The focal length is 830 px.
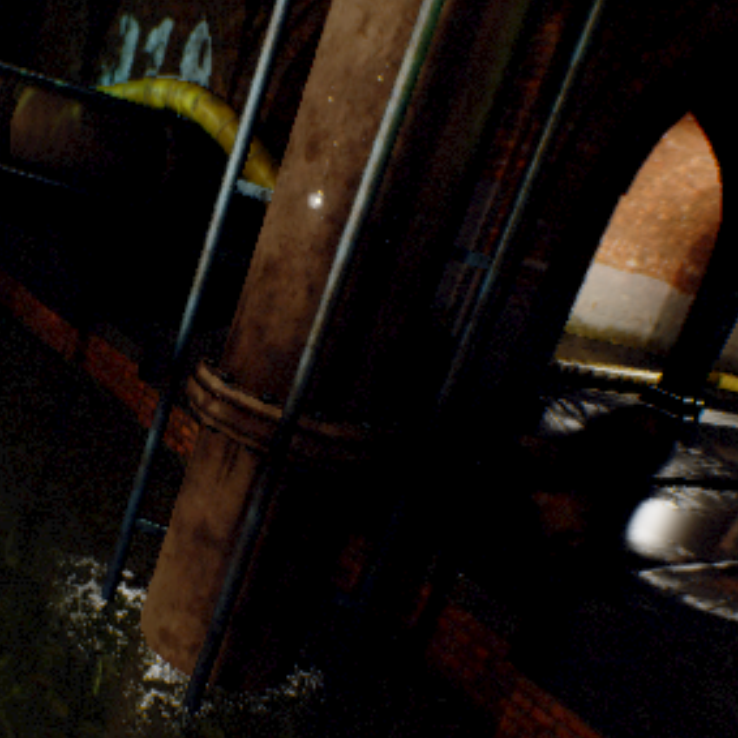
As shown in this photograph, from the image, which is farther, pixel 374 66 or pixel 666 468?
pixel 666 468

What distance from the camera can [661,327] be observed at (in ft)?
72.9

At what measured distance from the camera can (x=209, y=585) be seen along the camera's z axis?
181 inches

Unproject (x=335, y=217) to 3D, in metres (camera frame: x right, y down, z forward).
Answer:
(-0.20, -0.74, 4.26)

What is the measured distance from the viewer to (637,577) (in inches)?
231

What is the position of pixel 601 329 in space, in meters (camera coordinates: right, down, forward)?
(4.99, -0.81, 20.51)

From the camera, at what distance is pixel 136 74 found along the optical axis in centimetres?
1412

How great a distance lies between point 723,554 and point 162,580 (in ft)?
17.1

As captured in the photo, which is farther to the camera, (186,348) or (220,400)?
(186,348)

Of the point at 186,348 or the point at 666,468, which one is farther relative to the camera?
the point at 666,468

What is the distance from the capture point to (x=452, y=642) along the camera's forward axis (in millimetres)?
6038

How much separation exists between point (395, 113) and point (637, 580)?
11.6 ft

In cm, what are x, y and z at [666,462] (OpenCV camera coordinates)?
(333, 114, 1066)

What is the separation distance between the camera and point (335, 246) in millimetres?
4273

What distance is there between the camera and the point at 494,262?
15.6ft

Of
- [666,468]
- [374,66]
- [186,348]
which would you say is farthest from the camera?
[666,468]

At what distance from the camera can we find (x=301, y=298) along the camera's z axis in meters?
4.33

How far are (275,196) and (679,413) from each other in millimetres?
9541

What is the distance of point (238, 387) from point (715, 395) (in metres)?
21.0

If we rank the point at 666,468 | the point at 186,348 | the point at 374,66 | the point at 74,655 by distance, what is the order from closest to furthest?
the point at 374,66, the point at 186,348, the point at 74,655, the point at 666,468

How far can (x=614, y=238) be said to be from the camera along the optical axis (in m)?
19.4

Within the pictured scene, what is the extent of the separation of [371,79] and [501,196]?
4679mm

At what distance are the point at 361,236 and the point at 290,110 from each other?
27.6 feet
